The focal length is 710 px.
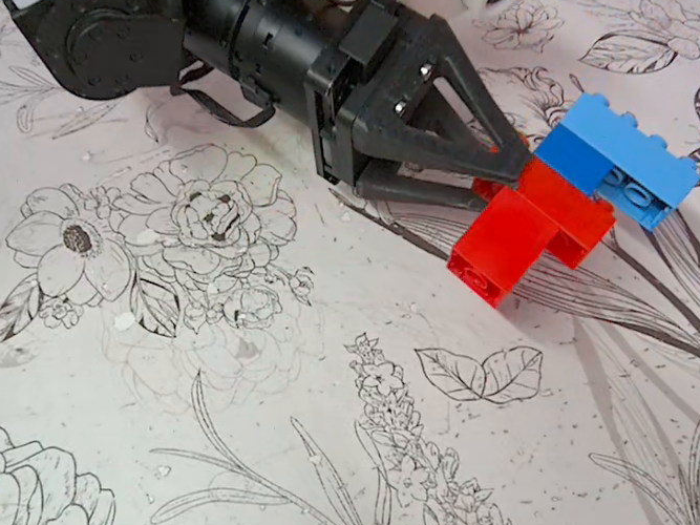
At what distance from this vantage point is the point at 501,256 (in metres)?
0.35

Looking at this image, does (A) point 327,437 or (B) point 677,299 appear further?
(B) point 677,299

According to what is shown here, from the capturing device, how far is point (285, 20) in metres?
0.35

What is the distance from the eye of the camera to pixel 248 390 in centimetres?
36.2

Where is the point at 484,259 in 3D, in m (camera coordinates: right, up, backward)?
(0.062, 0.000, -0.348)

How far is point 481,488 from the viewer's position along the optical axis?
34.0 cm

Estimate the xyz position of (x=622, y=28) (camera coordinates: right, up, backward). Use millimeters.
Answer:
(193, 155, -551)

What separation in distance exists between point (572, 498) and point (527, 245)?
11.3 centimetres

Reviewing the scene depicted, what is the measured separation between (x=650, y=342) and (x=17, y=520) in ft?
1.09

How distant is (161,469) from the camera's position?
0.33 meters

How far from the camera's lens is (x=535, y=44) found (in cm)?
53.7

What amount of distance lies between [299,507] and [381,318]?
110 mm

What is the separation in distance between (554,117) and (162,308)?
28.4 cm

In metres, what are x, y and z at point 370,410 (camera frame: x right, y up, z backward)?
(0.009, -0.071, -0.361)

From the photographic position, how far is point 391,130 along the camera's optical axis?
1.085 ft

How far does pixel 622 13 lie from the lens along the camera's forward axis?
563 millimetres

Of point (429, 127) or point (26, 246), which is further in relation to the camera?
point (26, 246)

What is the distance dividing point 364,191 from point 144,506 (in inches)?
7.37

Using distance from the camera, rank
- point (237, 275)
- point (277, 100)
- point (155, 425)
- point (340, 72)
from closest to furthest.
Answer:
point (340, 72) → point (155, 425) → point (277, 100) → point (237, 275)

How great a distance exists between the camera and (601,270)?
16.62 inches

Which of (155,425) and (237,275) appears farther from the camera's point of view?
(237,275)

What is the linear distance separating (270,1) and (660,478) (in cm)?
28.6

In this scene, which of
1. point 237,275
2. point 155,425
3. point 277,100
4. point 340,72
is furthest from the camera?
point 237,275
